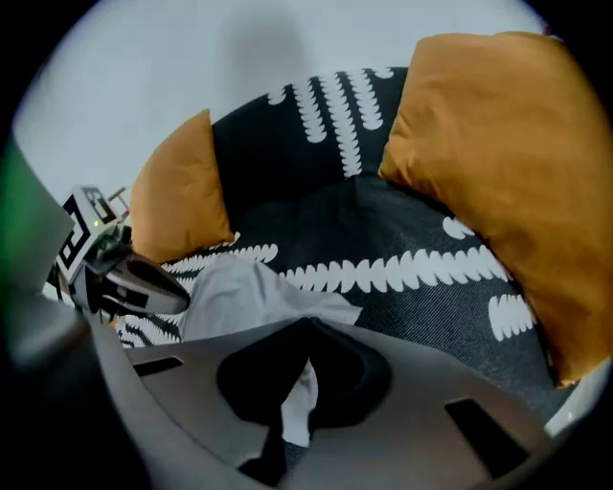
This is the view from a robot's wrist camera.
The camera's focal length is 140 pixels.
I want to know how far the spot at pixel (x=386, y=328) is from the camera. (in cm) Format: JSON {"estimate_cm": 12.0}
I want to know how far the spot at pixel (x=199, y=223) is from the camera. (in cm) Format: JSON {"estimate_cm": 30.1}
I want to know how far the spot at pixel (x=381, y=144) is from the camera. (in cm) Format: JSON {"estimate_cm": 28.1}
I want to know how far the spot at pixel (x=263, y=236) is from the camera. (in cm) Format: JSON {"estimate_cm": 30.5}
